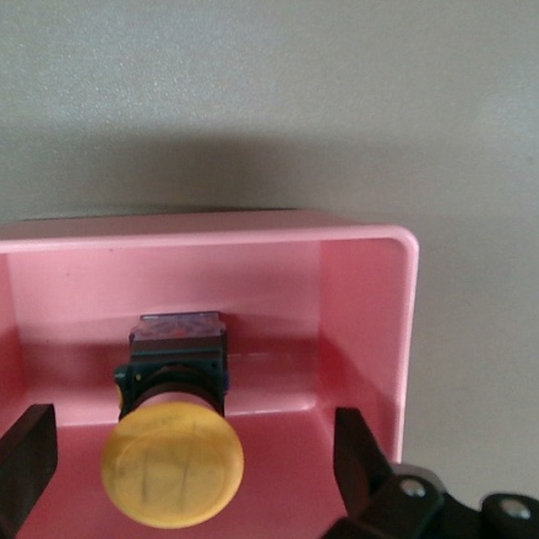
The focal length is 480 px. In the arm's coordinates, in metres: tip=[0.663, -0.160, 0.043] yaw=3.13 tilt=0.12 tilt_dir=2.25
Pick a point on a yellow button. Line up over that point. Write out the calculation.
Yellow button: pixel (173, 463)
Going straight down, the gripper lands at: (199, 419)
Offset right in the picture ≈ -0.007 m
Offset up in the picture ≈ 0.011 m, ignoring height (the point only appears below the landing spot because of the viewpoint)
Picture right, in the arm's axes = (cos(yaw), sin(yaw)) = (cos(3.13), sin(3.13)) = (-1.000, 0.012)
Picture up, in the arm's axes = (-sin(yaw), cos(yaw)) = (-0.012, -1.000)
Move = offset right × picture right + offset up × picture up = -0.007 × (-1.000, 0.012) + 0.011 × (-0.012, -1.000) = (0.007, -0.011) m
Target = tip + move = (0.663, -0.160) + (0.007, -0.011) = (0.670, -0.171) m
Length of the move = √(0.007² + (-0.011)²) = 0.013 m
Lined up to begin with (within 0.02 m)? 0.013 < 0.02, so yes
